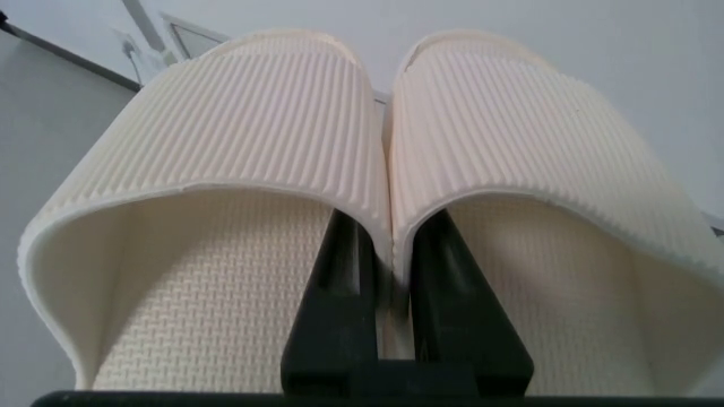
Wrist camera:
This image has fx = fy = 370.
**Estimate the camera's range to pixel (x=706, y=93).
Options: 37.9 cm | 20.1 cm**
37.9 cm

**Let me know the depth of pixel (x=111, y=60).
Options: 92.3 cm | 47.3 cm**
92.3 cm

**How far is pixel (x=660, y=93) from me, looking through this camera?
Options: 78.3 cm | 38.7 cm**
38.7 cm

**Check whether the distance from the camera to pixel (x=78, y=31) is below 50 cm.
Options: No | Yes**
No

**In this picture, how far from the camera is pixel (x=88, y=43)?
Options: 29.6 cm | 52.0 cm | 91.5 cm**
91.5 cm

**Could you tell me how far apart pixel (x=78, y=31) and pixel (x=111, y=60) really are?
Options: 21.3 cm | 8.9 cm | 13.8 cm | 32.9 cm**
8.9 cm

